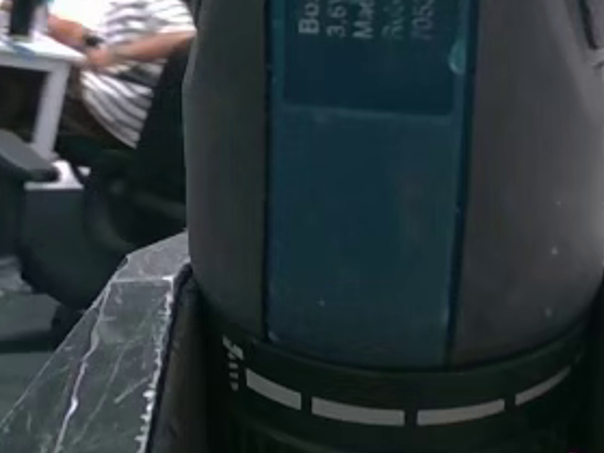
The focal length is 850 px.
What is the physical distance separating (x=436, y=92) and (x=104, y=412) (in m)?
0.034

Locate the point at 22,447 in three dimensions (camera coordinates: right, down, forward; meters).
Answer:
(-0.020, 0.016, 0.064)

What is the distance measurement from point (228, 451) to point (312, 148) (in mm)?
33

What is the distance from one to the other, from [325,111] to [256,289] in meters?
0.017

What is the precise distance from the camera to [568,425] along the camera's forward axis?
82 millimetres

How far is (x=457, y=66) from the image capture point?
61 mm

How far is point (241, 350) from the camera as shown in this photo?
7.4cm

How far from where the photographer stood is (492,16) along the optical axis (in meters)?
0.060

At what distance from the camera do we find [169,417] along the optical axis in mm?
64

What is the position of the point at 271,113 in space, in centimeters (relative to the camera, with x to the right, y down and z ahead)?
(-0.2, -0.9, 6.5)

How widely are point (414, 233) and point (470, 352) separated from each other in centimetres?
1.2

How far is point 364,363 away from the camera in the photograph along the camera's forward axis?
0.231 feet

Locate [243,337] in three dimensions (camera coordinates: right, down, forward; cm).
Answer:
(-0.5, 0.9, 7.4)

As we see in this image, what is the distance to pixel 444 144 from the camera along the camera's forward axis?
6.3 cm

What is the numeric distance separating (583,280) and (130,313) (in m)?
0.039

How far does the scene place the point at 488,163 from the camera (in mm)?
64

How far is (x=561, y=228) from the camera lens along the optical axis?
68mm

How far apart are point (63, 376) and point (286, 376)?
1.8 centimetres
